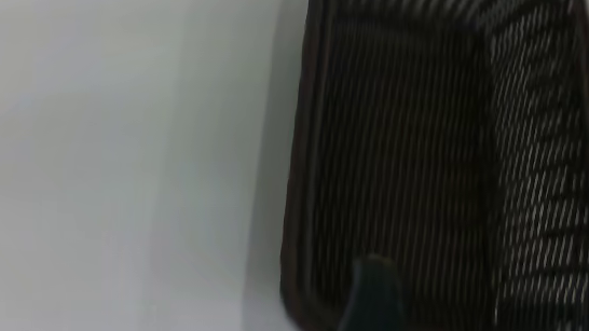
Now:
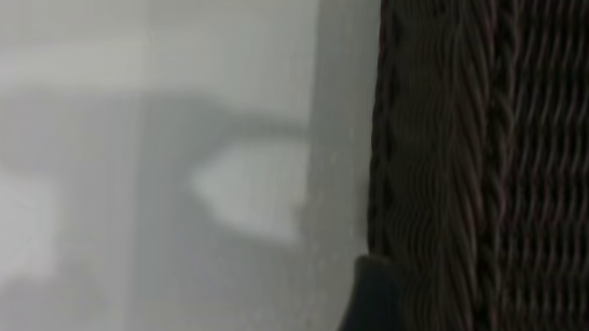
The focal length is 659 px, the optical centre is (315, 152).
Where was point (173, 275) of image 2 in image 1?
[192, 196]
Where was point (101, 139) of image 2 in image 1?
[160, 124]
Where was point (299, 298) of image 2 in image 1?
[264, 217]
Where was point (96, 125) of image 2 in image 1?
[158, 117]
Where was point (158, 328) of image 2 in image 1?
[181, 223]
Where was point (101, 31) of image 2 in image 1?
[166, 74]
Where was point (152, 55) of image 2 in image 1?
[191, 87]
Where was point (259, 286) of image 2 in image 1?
[241, 207]
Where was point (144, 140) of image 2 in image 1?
[182, 127]
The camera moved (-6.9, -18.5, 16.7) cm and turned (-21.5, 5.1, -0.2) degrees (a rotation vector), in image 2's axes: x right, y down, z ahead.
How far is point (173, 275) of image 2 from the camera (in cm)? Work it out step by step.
In image 1: (192, 196)
Lens distortion: small
With the camera's turn undone = (192, 196) rotated by (21.5, -5.1, 0.2) degrees = (122, -61)
Parallax in y = -61 − 275 = -336 px
Pixels from centre = -61 − 152 = -213 px
Depth = (focal length × move down − pixels from centre × move ahead) / parallax = (659 × (-18.5) − (-213) × 16.7) / (-336) = (-12191.5 − (-3557.1)) / (-336) = -8634.4 / (-336) = 25.7 cm
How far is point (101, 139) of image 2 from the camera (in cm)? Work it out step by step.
In image 1: (160, 124)
Lens distortion: small
With the camera's turn undone = (160, 124) rotated by (21.5, -5.1, 0.2) degrees = (78, -146)
Parallax in y = -146 − 139 = -285 px
Pixels from centre = -146 − 152 = -298 px
Depth = (focal length × move down − pixels from centre × move ahead) / parallax = (659 × (-18.5) − (-298) × 16.7) / (-285) = (-12191.5 − (-4976.6)) / (-285) = -7214.9 / (-285) = 25.3 cm
